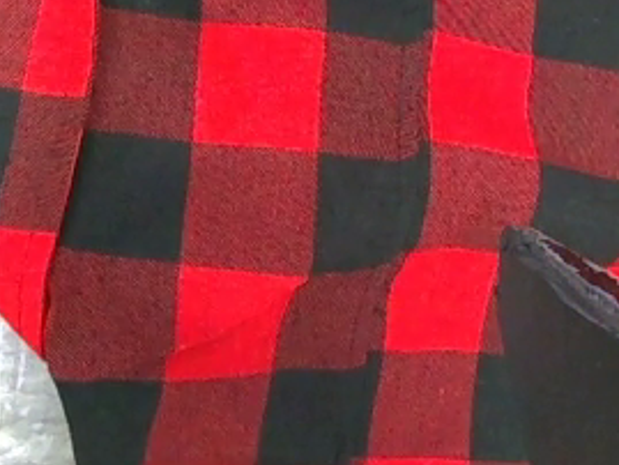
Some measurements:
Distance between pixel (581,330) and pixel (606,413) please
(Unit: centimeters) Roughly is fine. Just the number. 1
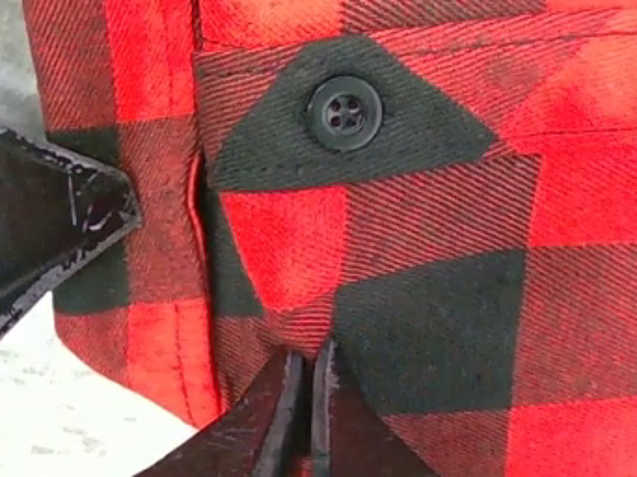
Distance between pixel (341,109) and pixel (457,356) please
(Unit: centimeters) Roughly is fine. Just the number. 6
